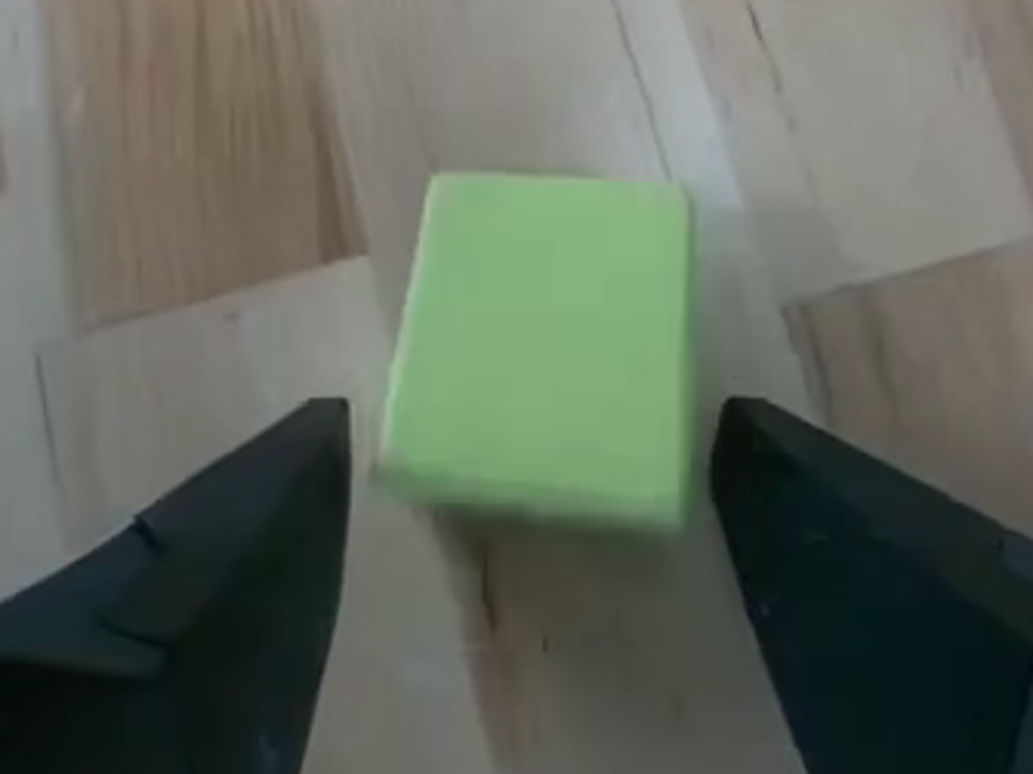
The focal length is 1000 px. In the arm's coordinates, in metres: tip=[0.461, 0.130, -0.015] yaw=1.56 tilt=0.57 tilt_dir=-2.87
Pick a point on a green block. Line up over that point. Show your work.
Green block: pixel (541, 349)
Spot straight below the gripper: (555, 451)
Gap right in the image ≈ 0.001 m
Gap up in the image ≈ 0.009 m
Image right, in the arm's axes = (cos(yaw), sin(yaw)) = (cos(1.56), sin(1.56)) = (0.011, 1.000)
Image up, in the arm's axes = (-sin(yaw), cos(yaw)) = (-1.000, 0.011)
Move = gap right * image right + gap up * image up = 0.001 * (0.011, 1.000) + 0.009 * (-1.000, 0.011) = (-0.009, 0.001) m
Goal = tip + move = (0.461, 0.130) + (-0.009, 0.001) = (0.452, 0.131) m
Distance to move = sqrt((-0.009)^2 + 0.001^2) = 0.009 m
Lined up before the move (within 0.02 m)? 0.009 < 0.02, so yes
